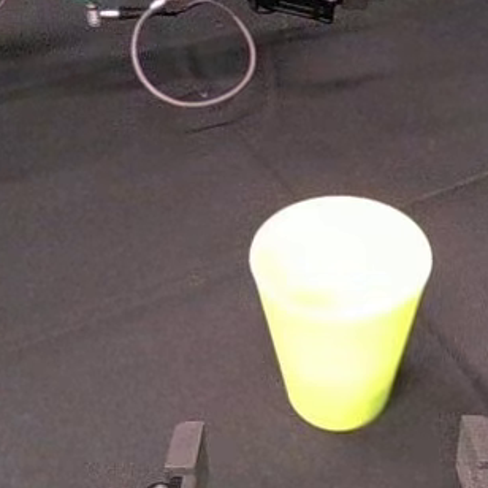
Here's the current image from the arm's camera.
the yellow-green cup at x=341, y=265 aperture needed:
5.6 cm
